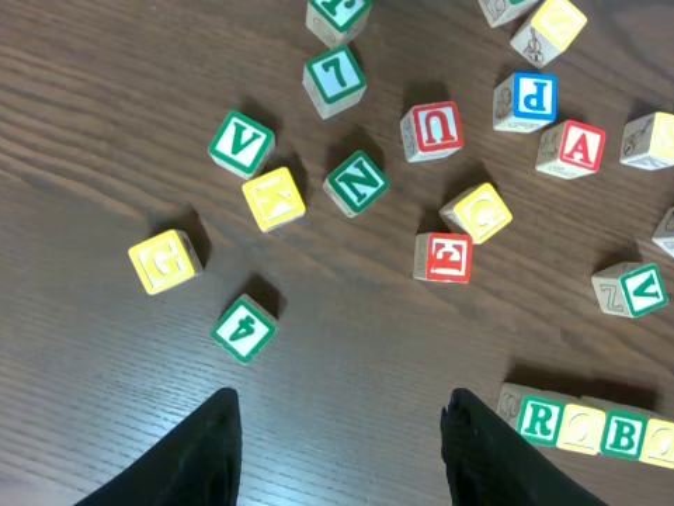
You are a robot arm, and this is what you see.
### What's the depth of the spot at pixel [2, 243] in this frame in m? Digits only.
0.286

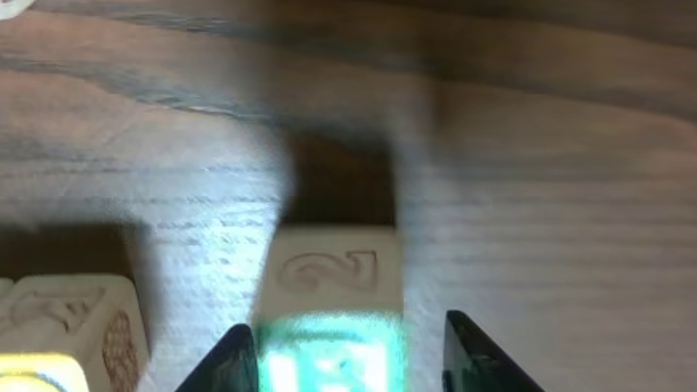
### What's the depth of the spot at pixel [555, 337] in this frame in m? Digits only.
0.140

